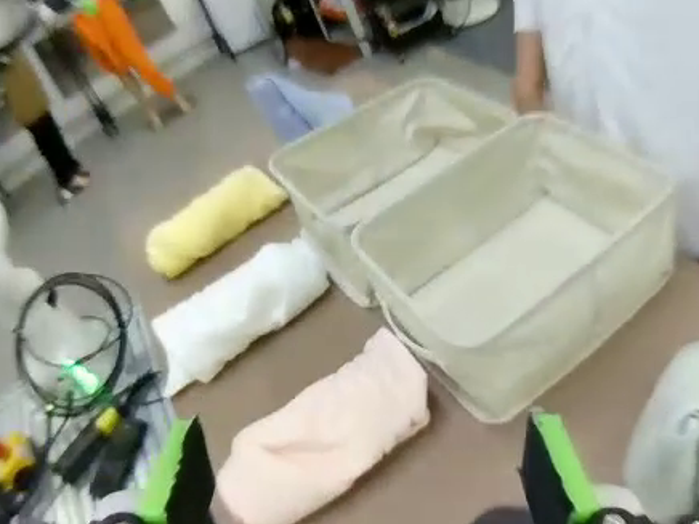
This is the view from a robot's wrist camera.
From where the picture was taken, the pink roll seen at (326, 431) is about 0.53 meters away.
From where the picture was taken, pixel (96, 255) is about 2.89 meters away.
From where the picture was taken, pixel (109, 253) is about 2.84 meters away.
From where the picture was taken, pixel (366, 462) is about 0.53 meters away.
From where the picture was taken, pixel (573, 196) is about 0.67 meters away.
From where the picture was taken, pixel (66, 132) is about 4.14 meters away.
